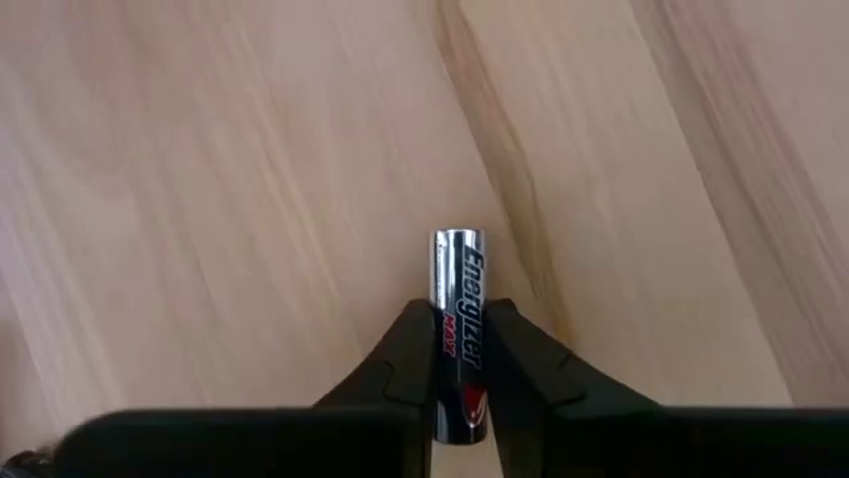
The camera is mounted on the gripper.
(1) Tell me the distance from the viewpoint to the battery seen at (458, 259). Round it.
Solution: 8 cm
